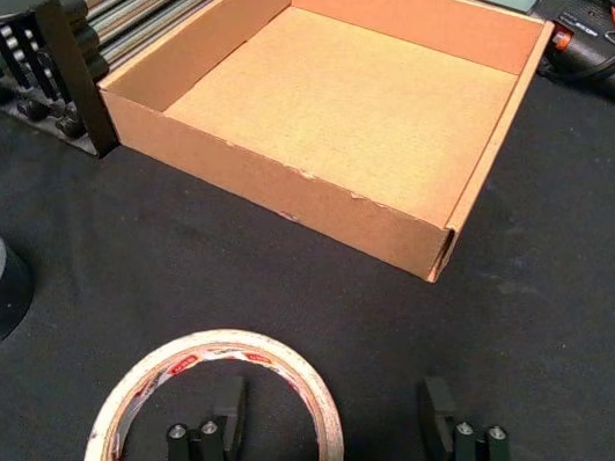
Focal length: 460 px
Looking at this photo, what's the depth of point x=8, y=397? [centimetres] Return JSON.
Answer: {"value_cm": 18.0}
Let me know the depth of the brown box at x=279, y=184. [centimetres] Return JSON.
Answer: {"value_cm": 22.1}
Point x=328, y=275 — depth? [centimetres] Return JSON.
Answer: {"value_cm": 21.7}
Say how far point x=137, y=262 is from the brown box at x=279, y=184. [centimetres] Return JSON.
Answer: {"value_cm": 7.9}
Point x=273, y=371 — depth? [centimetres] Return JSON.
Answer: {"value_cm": 18.8}
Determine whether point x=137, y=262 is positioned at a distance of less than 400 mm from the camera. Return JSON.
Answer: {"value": true}
